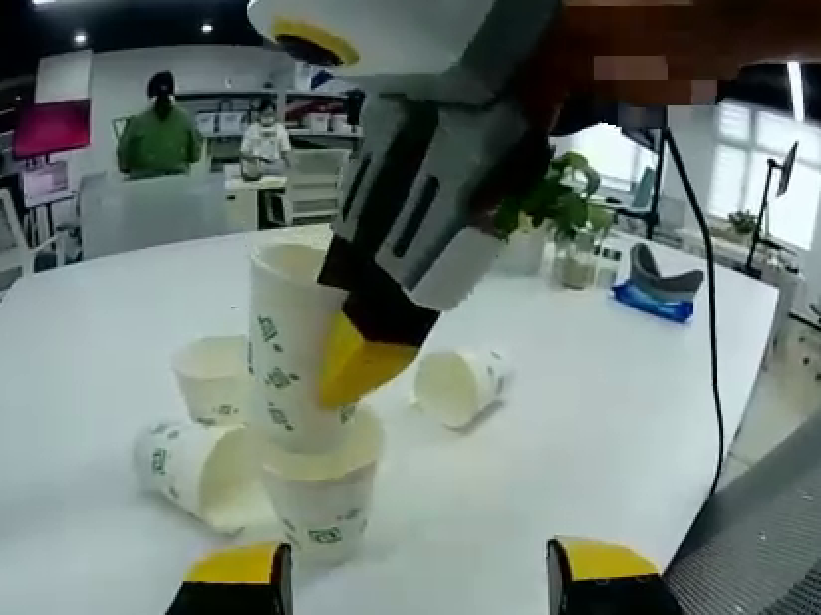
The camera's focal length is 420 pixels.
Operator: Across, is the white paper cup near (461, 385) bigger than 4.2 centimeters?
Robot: yep
